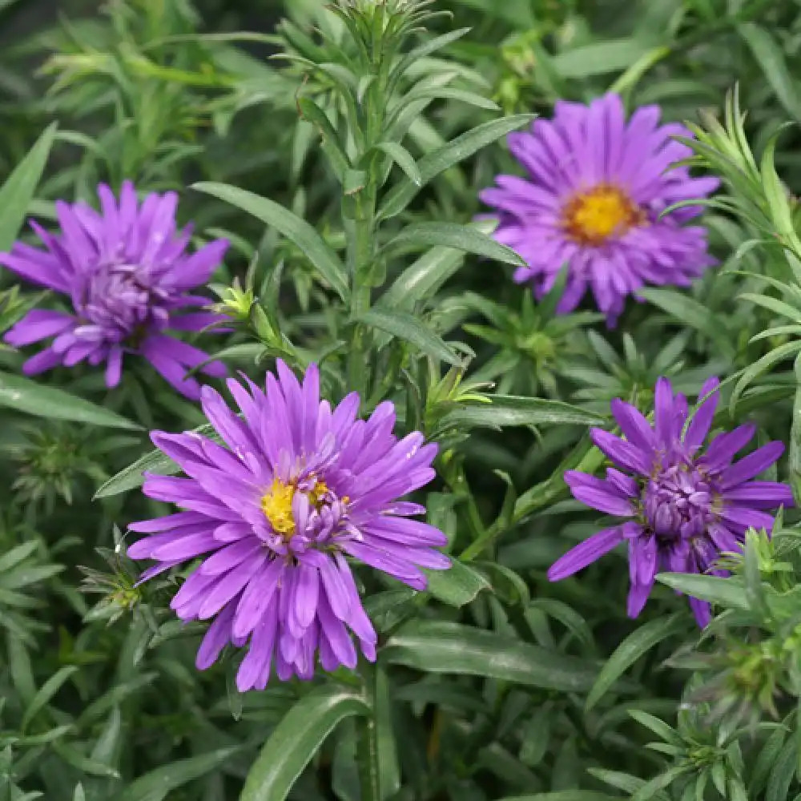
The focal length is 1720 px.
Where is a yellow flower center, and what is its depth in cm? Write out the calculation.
Pixel: (600, 215)
Edges: (563, 222), (641, 209)
Size in pixels = √((641 - 563)² + (222 - 209)²) = 79 px
True size ≈ 1.3 cm
Depth = focal length · true size / size in pixels = 1720 · 1.3 / 79 = 28.3 cm
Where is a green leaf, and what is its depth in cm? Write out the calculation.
Pixel: (485, 656)
Edges: (389, 638), (594, 677)
Size in pixels = √((594 - 389)² + (677 - 638)²) = 209 px
True size ≈ 2.8 cm
Depth = focal length · true size / size in pixels = 1720 · 2.8 / 209 = 23.0 cm
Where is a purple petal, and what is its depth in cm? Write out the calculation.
Pixel: (585, 553)
Edges: (548, 577), (621, 530)
Size in pixels = √((621 - 548)² + (577 - 530)²) = 87 px
True size ≈ 1.1 cm
Depth = focal length · true size / size in pixels = 1720 · 1.1 / 87 = 21.7 cm
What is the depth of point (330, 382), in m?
0.225
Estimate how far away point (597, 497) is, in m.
0.216
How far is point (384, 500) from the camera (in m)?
0.203
